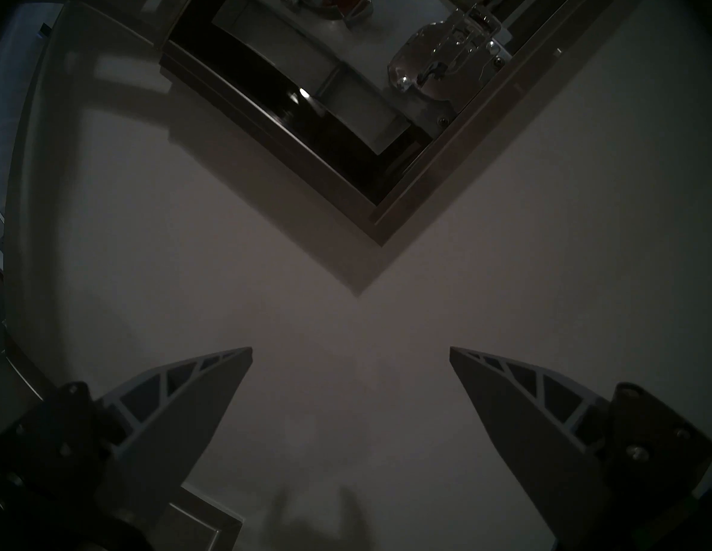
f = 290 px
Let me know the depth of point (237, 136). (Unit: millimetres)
315

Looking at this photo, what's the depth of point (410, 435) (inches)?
18.3

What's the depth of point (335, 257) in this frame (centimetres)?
35.8

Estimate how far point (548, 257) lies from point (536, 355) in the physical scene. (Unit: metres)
0.139

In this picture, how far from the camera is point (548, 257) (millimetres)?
323

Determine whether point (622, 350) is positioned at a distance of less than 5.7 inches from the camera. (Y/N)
N.

